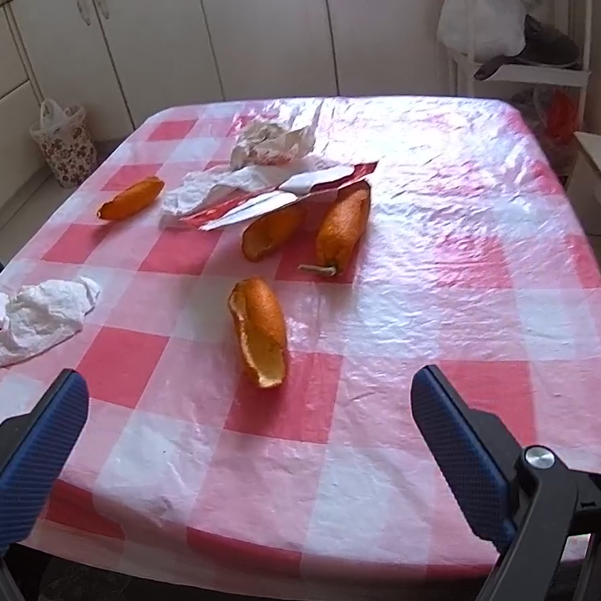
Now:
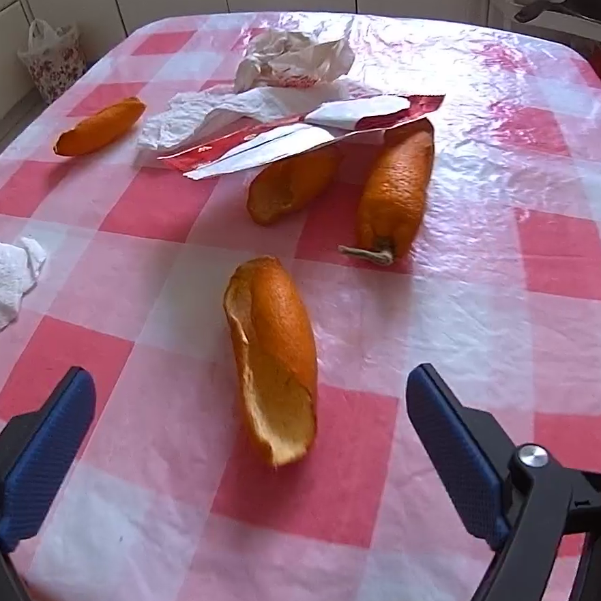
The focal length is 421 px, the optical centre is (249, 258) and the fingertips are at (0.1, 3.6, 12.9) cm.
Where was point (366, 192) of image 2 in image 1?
[319, 233]
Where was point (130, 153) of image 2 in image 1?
[156, 218]
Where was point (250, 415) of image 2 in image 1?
[247, 363]
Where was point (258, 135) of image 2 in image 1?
[247, 200]
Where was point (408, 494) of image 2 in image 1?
[351, 410]
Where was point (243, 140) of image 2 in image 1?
[237, 205]
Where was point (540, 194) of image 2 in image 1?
[455, 223]
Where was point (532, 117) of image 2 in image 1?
[458, 167]
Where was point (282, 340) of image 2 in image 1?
[264, 318]
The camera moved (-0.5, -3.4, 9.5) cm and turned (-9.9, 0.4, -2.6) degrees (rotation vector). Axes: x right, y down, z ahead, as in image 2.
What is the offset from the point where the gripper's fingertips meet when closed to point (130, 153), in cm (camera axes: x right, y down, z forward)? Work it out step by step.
Same point in image 1: (156, 218)
Lens distortion: too large to triangulate
Depth: about 26.4 cm
Right of the camera: about -7.9 cm
Down from the camera: about -6.9 cm
Offset = (right, down, depth) - fingertips = (-7.9, -6.9, 26.4) - (0.1, 3.6, 12.9) = (-8.0, -10.5, 13.5) cm
Would closing now pinch that exact spot? no
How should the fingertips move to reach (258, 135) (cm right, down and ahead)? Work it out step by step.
Same point in image 1: (247, 200)
Lens distortion: too large to triangulate
Depth: about 20.6 cm
Right of the camera: about 0.5 cm
Down from the camera: about -6.2 cm
Offset = (right, down, depth) - fingertips = (0.5, -6.2, 20.6) - (0.1, 3.6, 12.9) = (0.4, -9.8, 7.7) cm
Would closing now pinch that exact spot? no
